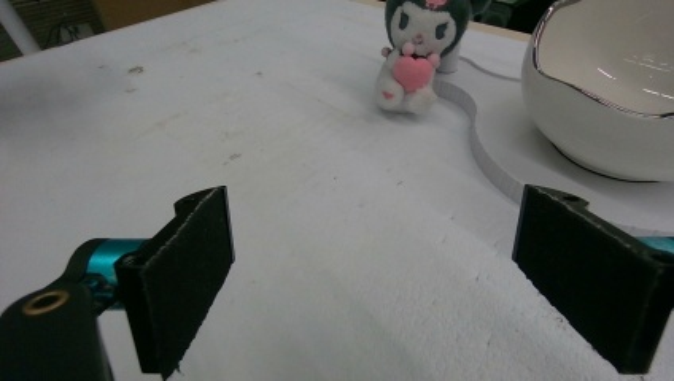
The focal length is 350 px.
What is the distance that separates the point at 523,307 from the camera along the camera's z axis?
163 mm

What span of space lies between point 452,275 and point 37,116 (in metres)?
0.401

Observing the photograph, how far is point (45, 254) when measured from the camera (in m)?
0.205

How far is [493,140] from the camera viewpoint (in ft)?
0.777

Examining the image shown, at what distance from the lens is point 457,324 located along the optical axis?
0.159 meters

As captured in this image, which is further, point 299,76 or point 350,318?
point 299,76

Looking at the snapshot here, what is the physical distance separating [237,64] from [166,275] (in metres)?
0.371

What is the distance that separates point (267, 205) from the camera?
8.82 inches

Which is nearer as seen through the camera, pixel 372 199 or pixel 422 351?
pixel 422 351

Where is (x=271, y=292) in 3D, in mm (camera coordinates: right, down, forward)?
(-34, 53, 177)

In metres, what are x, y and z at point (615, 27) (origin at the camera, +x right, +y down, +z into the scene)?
(0.181, -0.105, 0.222)

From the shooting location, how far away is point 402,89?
26.5cm

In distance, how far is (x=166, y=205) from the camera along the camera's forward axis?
0.756 ft

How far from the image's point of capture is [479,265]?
7.11 inches

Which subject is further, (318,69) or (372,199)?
(318,69)

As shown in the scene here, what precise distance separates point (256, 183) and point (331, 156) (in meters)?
0.058

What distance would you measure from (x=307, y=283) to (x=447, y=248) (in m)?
0.079

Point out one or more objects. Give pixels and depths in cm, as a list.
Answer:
- toy [412,54]: 25.8 cm
- bowl [612,88]: 23.0 cm
